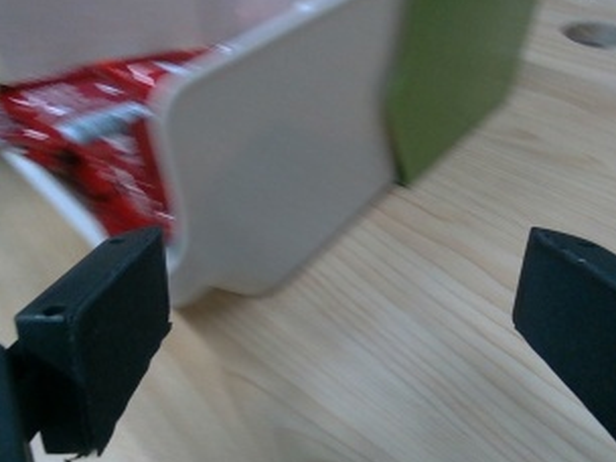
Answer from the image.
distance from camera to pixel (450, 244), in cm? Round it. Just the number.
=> 21
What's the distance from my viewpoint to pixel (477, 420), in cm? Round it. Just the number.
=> 16
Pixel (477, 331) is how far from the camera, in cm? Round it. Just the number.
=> 18
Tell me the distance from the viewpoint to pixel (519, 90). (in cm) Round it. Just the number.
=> 31
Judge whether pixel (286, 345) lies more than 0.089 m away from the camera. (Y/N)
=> Y.
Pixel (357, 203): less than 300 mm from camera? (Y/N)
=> Y.
